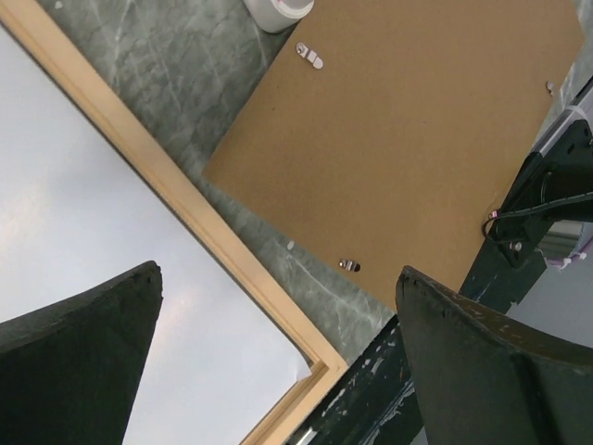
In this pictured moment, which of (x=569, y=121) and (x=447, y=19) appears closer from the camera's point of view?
(x=447, y=19)

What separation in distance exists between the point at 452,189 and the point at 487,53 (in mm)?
146

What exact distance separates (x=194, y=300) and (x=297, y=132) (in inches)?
5.81

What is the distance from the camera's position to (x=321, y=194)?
0.309 m

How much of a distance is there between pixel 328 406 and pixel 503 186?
0.299 m

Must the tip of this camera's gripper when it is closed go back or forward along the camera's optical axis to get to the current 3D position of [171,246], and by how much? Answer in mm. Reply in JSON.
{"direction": "forward", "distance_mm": 141}

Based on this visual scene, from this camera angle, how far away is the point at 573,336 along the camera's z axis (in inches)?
21.33

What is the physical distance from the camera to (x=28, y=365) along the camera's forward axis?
0.074 metres

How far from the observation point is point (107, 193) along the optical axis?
0.268m

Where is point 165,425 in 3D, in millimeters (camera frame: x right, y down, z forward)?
(-101, 156, 303)

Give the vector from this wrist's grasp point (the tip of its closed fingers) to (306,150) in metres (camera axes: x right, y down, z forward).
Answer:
(0.014, -0.071, 0.145)

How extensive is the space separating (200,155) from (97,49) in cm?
9.3

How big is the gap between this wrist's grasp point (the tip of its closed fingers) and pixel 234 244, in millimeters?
151

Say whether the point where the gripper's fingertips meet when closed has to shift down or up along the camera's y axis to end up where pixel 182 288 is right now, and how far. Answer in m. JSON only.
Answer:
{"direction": "down", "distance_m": 0.031}

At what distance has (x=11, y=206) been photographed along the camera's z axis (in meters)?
0.245

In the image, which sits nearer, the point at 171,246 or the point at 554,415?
the point at 554,415

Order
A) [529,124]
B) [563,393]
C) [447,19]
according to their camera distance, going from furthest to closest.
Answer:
[529,124], [447,19], [563,393]

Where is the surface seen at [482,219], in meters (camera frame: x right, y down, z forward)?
(0.200, -0.004, 0.431)

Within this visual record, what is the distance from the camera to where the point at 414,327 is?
12.6 cm

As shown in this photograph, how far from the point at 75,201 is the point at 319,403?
0.268 m

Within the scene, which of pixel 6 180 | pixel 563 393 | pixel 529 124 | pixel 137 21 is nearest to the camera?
pixel 563 393

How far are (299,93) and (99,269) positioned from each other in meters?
0.185

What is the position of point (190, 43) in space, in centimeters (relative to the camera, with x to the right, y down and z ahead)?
(-7.5, -12.7, 28.1)

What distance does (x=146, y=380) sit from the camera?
0.960 ft

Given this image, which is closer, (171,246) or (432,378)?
(432,378)

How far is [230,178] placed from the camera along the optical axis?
0.267 m

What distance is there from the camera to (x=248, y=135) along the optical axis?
26.8cm
